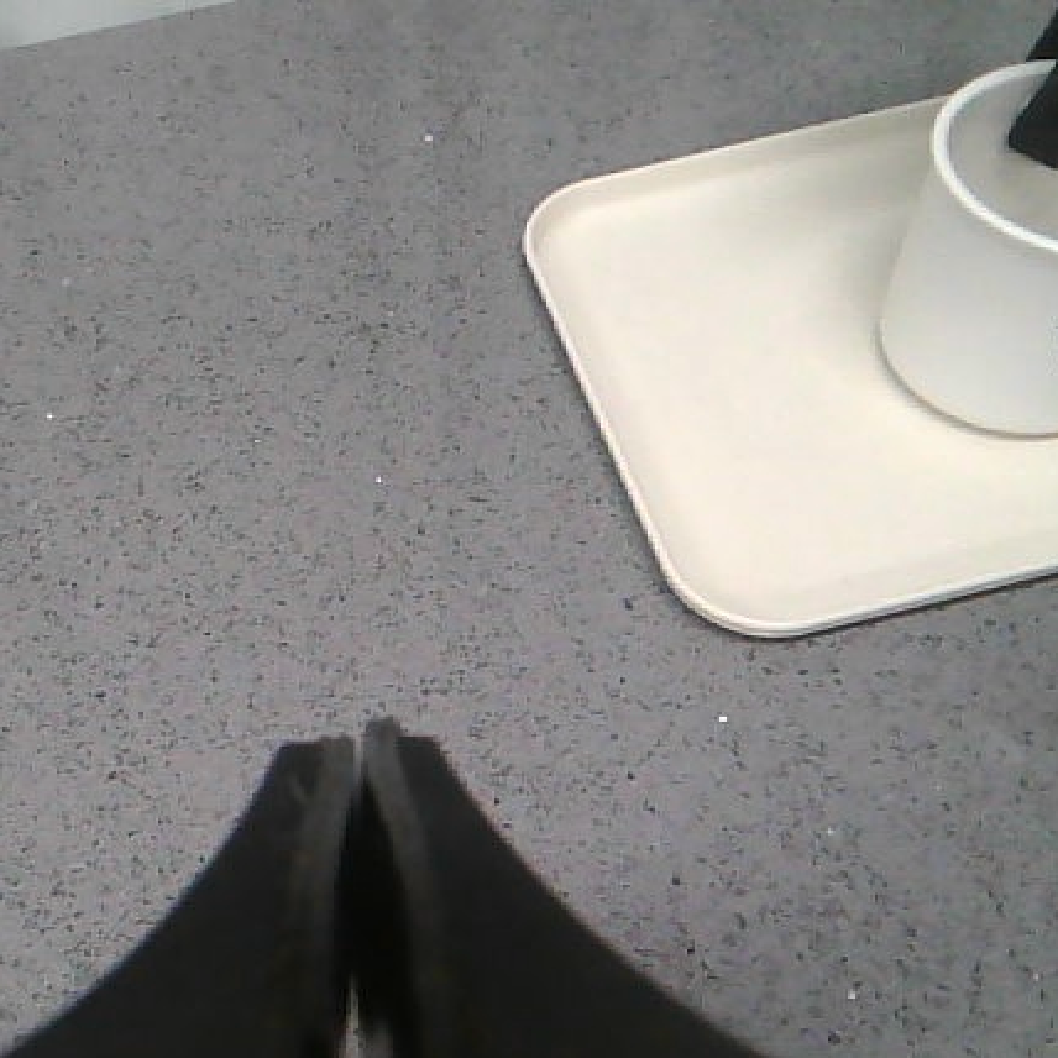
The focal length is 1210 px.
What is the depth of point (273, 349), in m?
0.485
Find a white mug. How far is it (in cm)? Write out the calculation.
Pixel: (1014, 297)
Edge pixels: (1012, 67), (1012, 431)
Apparent size = 431 - 67 = 364 px
Actual size ≈ 11.6 cm
Depth = focal length × actual size / apparent size = 1210 × 11.6 / 364 = 38.6 cm
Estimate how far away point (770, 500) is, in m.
0.416
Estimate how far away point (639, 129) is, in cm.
53.5
